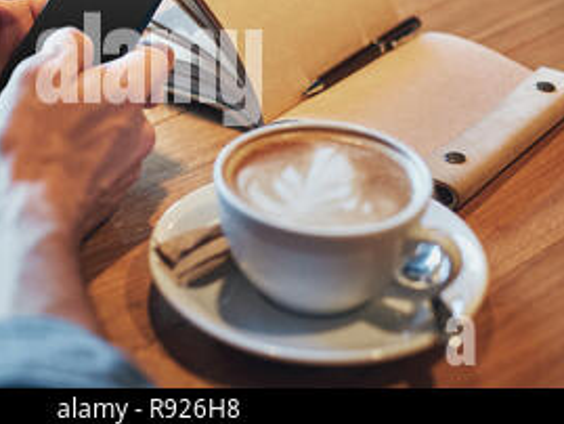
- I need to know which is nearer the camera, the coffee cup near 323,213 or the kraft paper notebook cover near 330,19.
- The coffee cup
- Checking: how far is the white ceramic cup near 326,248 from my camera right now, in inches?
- 25.9 inches
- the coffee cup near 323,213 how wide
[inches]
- 4.6 inches
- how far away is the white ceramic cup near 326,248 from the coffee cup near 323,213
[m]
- 0.032 metres
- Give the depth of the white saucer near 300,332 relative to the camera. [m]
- 0.691 metres
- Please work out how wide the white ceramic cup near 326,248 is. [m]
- 0.106 metres
